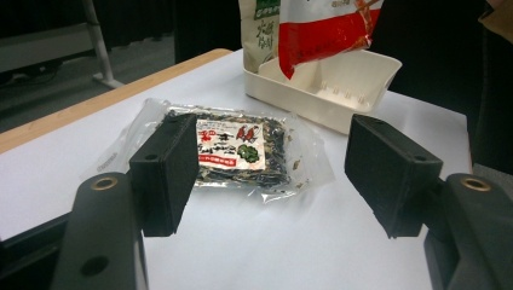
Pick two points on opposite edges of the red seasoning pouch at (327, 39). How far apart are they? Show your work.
True size ~ 11.7 cm
Endpoints: (280, 39), (370, 39)
Size in the image = 370 - 280 = 90 px
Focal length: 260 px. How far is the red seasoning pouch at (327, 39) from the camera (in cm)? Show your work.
Depth = focal length * true size / size in the image = 260 * 11.7 / 90 = 33.8 cm
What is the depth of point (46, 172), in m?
0.294
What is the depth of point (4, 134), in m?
0.360
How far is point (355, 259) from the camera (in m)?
0.249
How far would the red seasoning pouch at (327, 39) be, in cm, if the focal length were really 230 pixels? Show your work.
Depth = focal length * true size / size in the image = 230 * 11.7 / 90 = 29.9 cm
